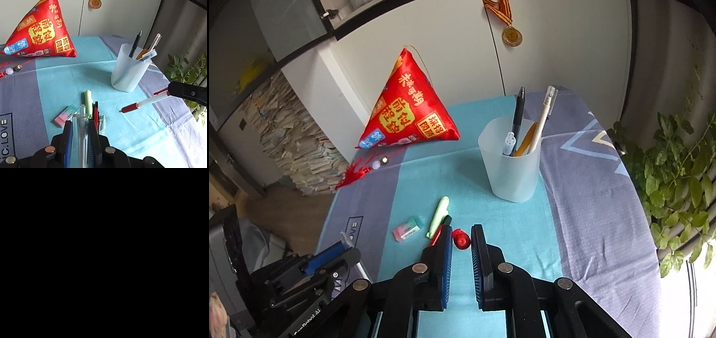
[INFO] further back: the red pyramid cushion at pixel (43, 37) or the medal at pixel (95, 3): the medal
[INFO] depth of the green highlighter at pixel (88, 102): 0.255 m
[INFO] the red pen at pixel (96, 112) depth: 0.240 m
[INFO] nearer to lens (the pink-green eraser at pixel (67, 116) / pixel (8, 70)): the pink-green eraser at pixel (67, 116)
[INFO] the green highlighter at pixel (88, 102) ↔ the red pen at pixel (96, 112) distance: 0.029 m
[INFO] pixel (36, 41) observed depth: 0.259 m
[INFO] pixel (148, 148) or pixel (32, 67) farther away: pixel (32, 67)
